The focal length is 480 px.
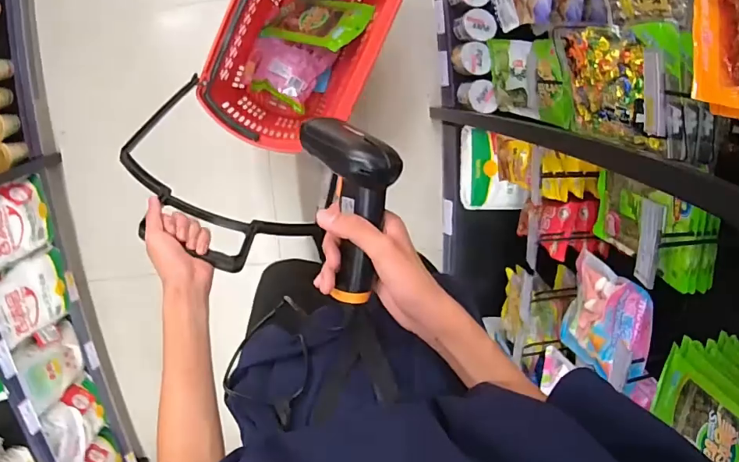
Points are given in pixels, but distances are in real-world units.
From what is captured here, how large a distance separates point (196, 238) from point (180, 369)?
0.173 metres

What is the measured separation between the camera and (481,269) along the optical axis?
1.529 meters

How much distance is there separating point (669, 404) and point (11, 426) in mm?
1361

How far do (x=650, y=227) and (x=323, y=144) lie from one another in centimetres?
39.2

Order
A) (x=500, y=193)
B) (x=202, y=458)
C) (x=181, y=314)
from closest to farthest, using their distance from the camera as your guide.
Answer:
(x=202, y=458) < (x=181, y=314) < (x=500, y=193)

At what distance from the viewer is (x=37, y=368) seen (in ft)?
3.589

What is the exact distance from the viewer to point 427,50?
4.289 ft

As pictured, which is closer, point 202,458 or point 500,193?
point 202,458

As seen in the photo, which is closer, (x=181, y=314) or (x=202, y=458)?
(x=202, y=458)

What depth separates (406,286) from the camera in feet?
1.332

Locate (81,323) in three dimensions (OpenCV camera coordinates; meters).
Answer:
(-0.890, 0.263, 1.282)

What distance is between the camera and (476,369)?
0.401 metres

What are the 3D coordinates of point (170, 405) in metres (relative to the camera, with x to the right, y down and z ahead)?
(-0.209, 0.181, 0.454)

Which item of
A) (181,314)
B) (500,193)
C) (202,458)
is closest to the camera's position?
(202,458)

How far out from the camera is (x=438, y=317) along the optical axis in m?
0.407

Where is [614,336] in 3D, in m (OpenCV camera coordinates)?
(0.386, 0.143, 0.666)

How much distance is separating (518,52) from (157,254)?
0.822 meters

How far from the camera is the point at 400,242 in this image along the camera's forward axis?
414mm

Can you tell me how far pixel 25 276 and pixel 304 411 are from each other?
1.023 m

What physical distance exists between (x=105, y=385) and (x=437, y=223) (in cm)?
117.9

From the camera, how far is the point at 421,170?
1.366m

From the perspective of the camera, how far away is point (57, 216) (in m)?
1.262
